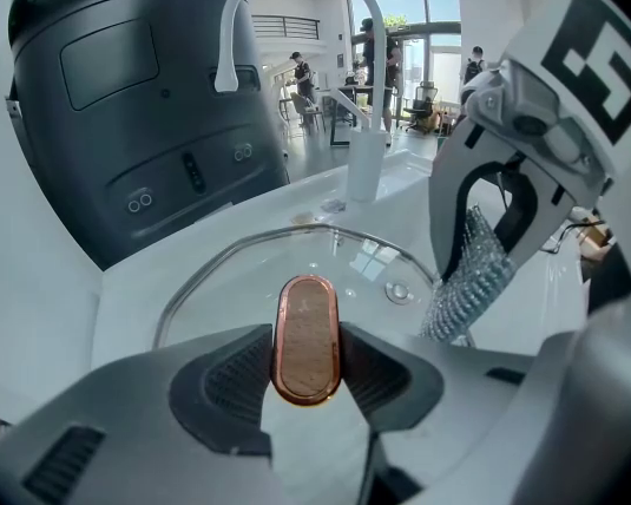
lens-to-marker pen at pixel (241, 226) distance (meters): Not visible
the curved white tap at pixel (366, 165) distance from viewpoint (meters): 0.249
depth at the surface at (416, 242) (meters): 0.231
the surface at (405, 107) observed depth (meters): 2.136
